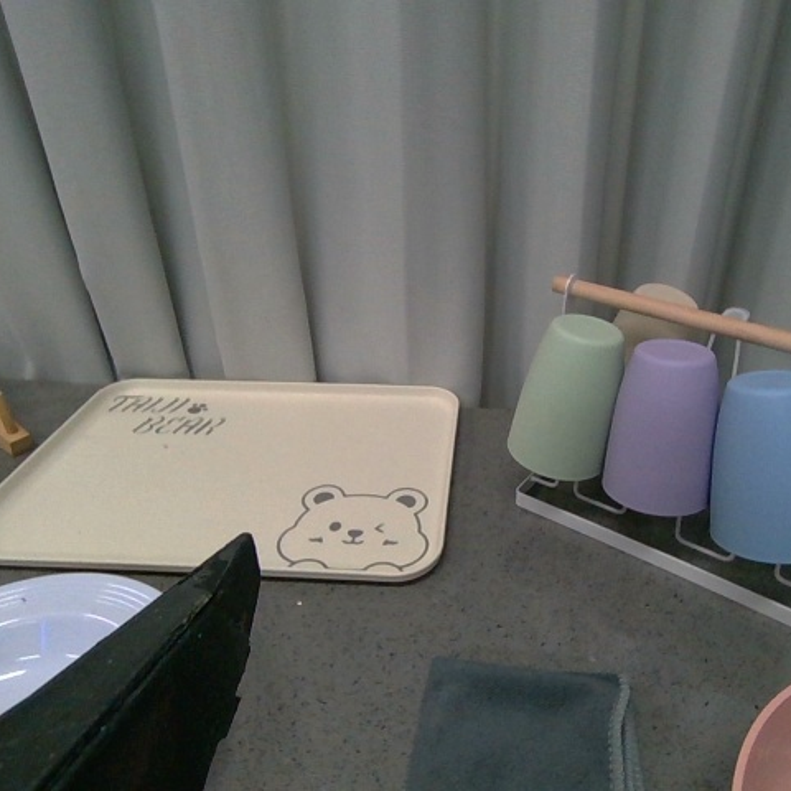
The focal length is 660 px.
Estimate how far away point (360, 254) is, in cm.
62.6
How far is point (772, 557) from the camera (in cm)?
40.3
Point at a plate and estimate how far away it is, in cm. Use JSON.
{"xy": [14, 635], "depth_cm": 40.7}
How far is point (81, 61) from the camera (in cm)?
53.3
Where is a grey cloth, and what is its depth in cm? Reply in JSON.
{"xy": [518, 725], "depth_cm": 36.7}
